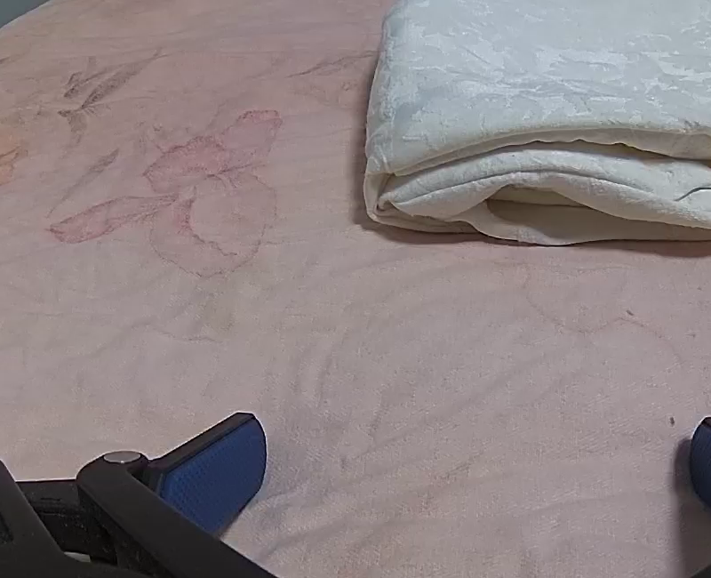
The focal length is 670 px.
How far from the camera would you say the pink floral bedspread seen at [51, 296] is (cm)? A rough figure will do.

21 cm

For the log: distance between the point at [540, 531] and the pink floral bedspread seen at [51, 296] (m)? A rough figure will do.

0.17 m

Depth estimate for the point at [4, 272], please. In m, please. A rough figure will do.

0.22 m

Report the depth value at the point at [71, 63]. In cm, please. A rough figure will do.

38 cm

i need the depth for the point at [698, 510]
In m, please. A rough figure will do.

0.13 m

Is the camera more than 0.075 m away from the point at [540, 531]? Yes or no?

yes

